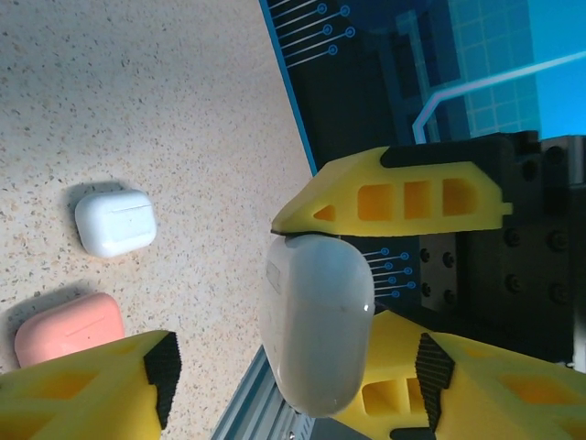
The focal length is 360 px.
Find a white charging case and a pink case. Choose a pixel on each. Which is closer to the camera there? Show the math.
White charging case: pixel (116, 224), depth ≈ 24.1 cm
Pink case: pixel (86, 323), depth ≈ 20.9 cm
Compare the depths: 20.9 < 24.1
Answer: pink case
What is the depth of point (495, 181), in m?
0.10
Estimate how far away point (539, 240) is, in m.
0.11
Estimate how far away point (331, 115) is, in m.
0.71
